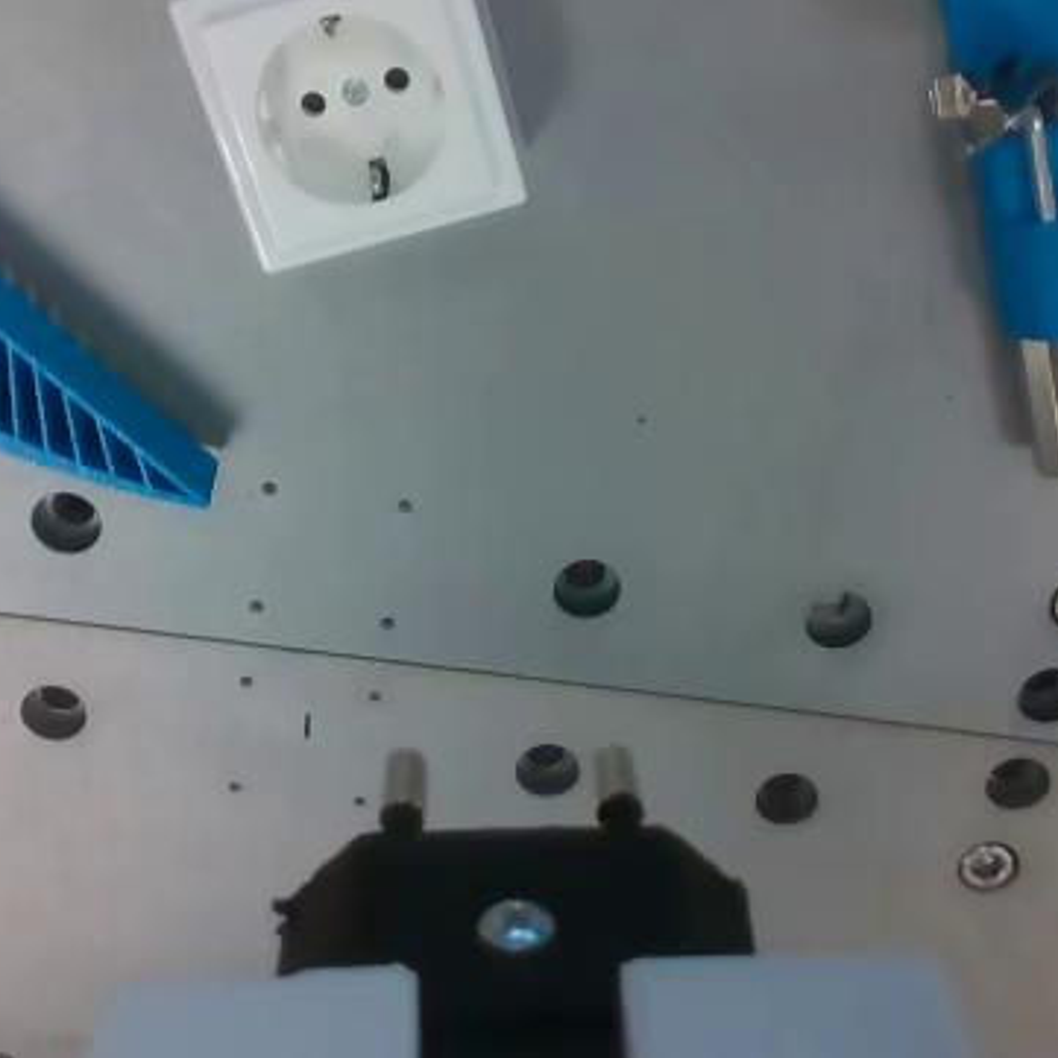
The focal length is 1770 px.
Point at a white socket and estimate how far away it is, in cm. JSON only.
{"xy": [341, 51], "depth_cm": 37.2}
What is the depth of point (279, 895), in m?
0.52
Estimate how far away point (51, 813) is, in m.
0.51
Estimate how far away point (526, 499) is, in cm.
46.5
